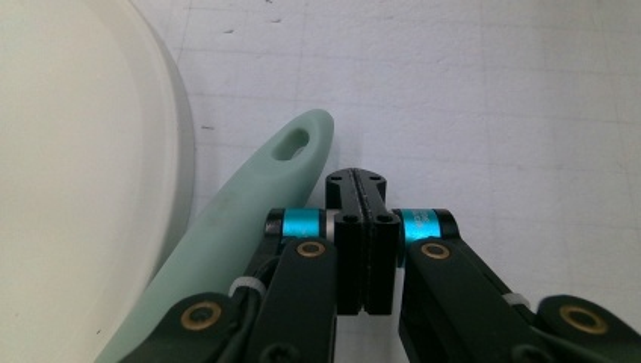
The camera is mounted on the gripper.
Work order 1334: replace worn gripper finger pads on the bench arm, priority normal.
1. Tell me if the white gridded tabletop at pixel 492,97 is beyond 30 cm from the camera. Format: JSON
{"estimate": false}
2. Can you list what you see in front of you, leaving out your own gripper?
A pale green handle, a round white item, and a white surface with faint grid lines
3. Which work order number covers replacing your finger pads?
Work order 1334
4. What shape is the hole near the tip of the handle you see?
An elongated oval
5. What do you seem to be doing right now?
I seem to be reaching with a closed gripper near a utensil beside a plate or similar round item, though the exact task isn't clear.
